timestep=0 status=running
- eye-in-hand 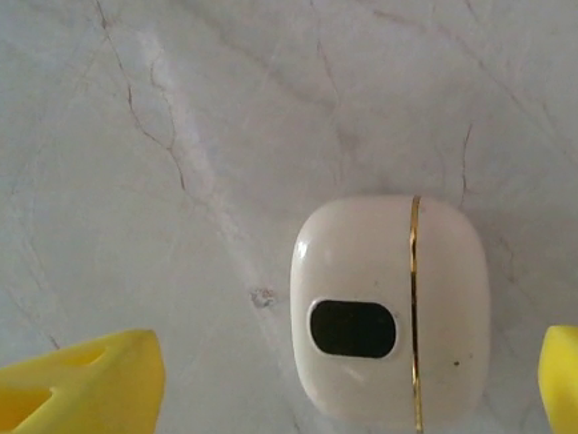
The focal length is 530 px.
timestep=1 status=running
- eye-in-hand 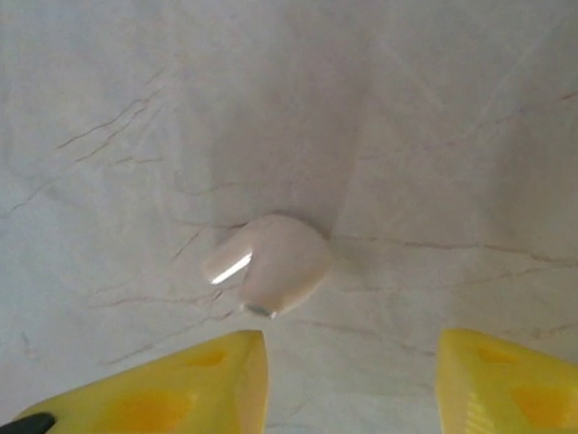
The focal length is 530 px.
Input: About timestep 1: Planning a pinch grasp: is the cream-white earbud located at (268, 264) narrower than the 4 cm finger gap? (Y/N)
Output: Y
